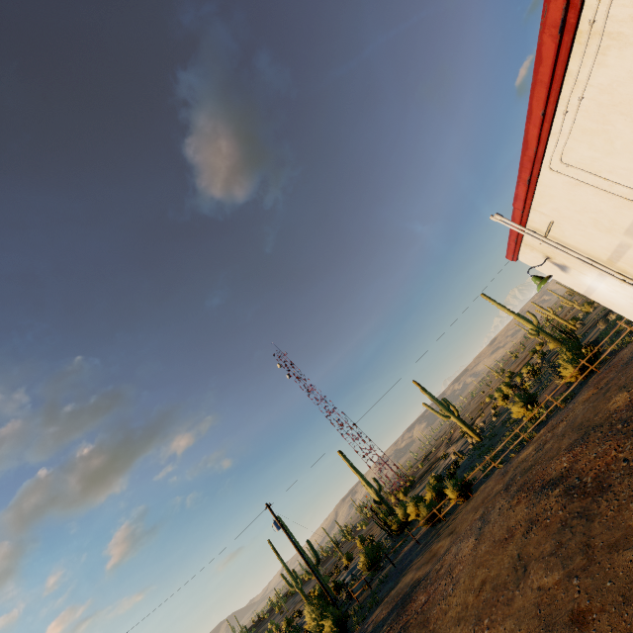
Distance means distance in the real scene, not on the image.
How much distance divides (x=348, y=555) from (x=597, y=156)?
224ft

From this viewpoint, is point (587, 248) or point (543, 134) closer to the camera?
point (543, 134)

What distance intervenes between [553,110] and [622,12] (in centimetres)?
109

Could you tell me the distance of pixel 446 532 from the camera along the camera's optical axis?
17828 millimetres

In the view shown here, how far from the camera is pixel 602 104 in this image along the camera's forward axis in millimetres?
3014

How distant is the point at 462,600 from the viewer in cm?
956

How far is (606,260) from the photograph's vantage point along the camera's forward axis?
17.7 ft

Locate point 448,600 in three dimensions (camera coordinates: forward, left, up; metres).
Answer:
(10.36, -4.32, -9.31)

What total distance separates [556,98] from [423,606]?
51.6 feet

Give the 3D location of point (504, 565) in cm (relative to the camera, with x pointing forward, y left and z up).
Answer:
(898, -535, -706)

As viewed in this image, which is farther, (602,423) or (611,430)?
(602,423)

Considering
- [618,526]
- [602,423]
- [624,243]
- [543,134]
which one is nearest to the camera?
[543,134]

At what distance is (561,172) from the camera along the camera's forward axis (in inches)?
166

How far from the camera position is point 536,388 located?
33.2m

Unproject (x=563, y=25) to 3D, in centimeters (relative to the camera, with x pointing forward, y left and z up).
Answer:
(256, -199, 235)

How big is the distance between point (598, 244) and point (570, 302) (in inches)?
2610

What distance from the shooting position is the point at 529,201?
205 inches

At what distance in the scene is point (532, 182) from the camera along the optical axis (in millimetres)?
4703

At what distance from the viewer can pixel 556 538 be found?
7852 millimetres

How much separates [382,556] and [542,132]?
33.6 meters

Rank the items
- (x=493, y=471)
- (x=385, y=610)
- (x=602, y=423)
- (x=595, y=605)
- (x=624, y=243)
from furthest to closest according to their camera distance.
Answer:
1. (x=493, y=471)
2. (x=385, y=610)
3. (x=602, y=423)
4. (x=595, y=605)
5. (x=624, y=243)

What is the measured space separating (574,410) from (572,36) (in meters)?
17.3

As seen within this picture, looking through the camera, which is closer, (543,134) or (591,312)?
(543,134)
